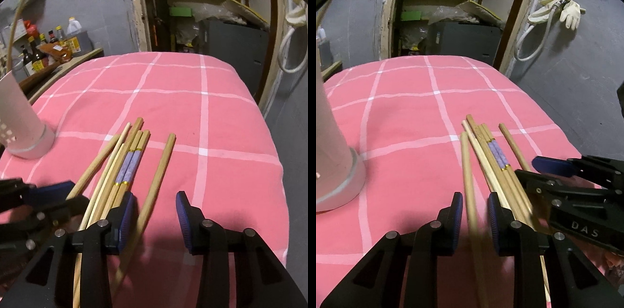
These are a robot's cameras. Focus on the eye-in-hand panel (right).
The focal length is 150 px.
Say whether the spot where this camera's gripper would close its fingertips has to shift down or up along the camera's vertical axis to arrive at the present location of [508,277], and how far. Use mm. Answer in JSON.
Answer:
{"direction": "down", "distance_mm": 59}

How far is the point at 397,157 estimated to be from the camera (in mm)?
133

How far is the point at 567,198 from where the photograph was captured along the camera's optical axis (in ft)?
0.280

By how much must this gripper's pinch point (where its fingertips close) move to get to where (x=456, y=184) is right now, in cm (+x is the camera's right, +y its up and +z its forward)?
(-1.6, 1.2, 0.1)

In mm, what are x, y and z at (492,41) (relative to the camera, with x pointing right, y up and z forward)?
(173, 932, 924)

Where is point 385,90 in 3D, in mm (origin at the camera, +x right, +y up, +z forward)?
(-136, 104, 189)

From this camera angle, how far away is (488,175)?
137 mm

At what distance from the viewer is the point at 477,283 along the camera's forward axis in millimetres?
78

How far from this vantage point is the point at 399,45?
1.057 metres

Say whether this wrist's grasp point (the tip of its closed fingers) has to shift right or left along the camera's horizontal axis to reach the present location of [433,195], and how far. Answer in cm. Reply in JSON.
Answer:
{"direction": "left", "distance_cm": 3.5}

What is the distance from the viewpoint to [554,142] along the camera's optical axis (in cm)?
20.1

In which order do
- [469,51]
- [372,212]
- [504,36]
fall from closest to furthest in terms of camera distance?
[372,212]
[504,36]
[469,51]

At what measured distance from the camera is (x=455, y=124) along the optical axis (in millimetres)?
178

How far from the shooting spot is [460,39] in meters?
0.829

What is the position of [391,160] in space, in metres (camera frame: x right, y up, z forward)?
(-0.078, -0.005, 0.130)

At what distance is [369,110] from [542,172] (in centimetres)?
23.9

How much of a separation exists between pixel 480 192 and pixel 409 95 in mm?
174

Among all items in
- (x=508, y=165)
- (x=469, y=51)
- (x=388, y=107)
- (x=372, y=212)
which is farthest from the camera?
(x=469, y=51)

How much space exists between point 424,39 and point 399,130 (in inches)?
63.44

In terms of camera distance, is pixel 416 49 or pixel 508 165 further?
pixel 416 49

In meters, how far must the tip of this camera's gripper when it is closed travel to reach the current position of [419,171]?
0.056

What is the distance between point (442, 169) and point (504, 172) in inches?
2.39

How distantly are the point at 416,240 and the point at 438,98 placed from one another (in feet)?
0.631

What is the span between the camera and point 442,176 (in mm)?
132

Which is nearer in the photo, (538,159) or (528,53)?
(538,159)

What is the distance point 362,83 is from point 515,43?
82.4cm

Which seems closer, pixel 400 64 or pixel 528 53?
pixel 400 64
